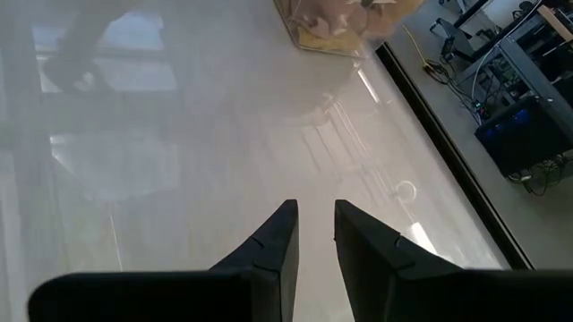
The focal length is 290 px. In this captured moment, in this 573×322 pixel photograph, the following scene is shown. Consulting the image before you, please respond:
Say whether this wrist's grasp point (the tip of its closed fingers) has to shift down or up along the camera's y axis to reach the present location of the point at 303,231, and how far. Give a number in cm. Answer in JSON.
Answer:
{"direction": "down", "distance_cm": 4.2}

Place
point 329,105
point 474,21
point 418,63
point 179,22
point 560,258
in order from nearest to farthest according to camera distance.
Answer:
point 179,22 < point 329,105 < point 560,258 < point 418,63 < point 474,21

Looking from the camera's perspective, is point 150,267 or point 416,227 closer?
point 150,267

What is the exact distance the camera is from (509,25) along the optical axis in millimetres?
2705

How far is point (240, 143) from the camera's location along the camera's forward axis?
271 mm

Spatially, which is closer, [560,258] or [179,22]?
[179,22]

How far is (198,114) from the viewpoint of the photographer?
0.874 feet

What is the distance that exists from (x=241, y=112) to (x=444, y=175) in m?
0.297

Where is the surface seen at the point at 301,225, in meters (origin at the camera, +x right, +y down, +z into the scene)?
(0.010, 0.056, 0.257)

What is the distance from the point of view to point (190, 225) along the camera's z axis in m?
0.213

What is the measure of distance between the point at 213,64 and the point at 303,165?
0.143 metres

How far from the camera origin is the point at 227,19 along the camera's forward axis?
35.8cm

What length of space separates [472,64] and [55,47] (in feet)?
11.533

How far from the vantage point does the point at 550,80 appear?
2409 millimetres

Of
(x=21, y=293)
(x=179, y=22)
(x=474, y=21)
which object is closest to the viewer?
(x=21, y=293)

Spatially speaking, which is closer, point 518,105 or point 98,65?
point 98,65

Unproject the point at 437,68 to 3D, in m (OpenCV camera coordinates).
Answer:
(1.475, -0.935, 2.901)

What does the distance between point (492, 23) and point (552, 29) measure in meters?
1.452

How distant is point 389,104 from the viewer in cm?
43.3

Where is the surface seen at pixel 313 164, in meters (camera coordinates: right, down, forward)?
(0.024, 0.002, 0.301)

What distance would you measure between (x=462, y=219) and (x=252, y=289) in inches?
16.24

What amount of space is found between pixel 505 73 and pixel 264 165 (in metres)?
3.292

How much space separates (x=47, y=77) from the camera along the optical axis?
0.219m

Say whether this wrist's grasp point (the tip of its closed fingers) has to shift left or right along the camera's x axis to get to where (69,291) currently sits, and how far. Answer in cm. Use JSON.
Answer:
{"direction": "left", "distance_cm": 3.8}

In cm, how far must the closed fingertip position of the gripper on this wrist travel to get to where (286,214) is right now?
2.2

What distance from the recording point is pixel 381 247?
6.9 cm

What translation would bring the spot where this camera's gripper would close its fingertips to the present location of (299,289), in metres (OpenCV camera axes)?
(-0.003, 0.081, 0.118)
